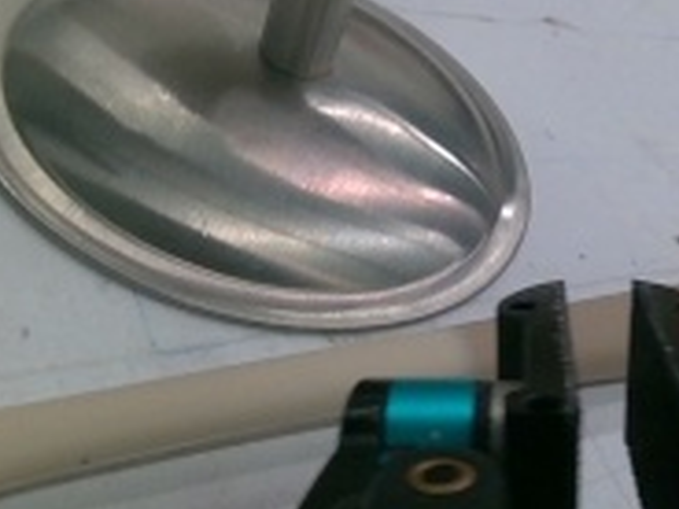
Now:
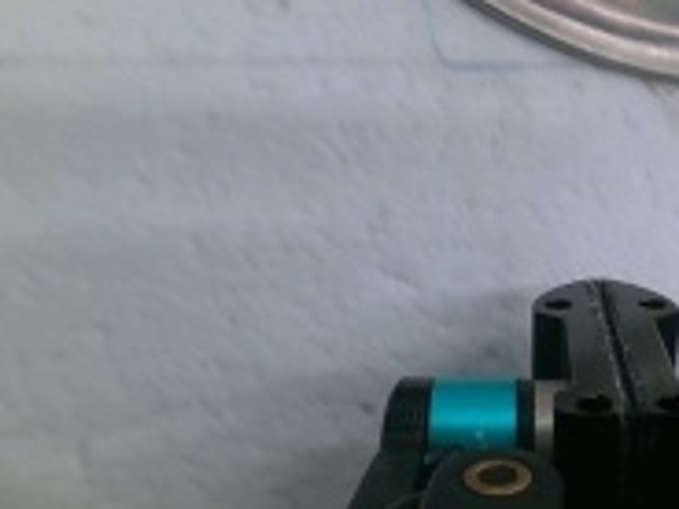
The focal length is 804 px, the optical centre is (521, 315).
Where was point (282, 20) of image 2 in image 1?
[24, 344]
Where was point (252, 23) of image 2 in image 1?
[0, 351]
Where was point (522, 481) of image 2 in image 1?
on the gripper
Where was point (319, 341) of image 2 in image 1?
out of view
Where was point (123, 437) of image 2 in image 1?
out of view
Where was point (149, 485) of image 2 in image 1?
out of view
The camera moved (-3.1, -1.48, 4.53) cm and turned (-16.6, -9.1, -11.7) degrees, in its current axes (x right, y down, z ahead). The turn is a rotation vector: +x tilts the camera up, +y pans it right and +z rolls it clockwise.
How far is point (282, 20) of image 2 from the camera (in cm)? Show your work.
In image 1: (24, 344)
Lens distortion: small
Corrected for the turn = (24, 344) rotated by (16.6, 9.1, 11.7) degrees = (195, 28)
Disparity in x = 195 - 282 = -87 px
Pixels from centre = 195 - 521 = -326 px
Depth = (focal length * move right - pixels from centre * move ahead) / disparity = (804 * (-3.1) - (-326) * 4.53) / (-87) = (-2492.4 - (-1476.78)) / (-87) = -1015.62 / (-87) = 11.7 cm
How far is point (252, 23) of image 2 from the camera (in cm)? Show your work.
In image 1: (0, 351)
Lens distortion: small
Corrected for the turn = (0, 351) rotated by (16.6, 9.1, 11.7) degrees = (173, 31)
Disparity in x = 173 - 252 = -79 px
Pixels from centre = 173 - 521 = -348 px
Depth = (focal length * move right - pixels from centre * move ahead) / disparity = (804 * (-3.1) - (-348) * 4.53) / (-79) = (-2492.4 - (-1576.44)) / (-79) = -915.96 / (-79) = 11.6 cm
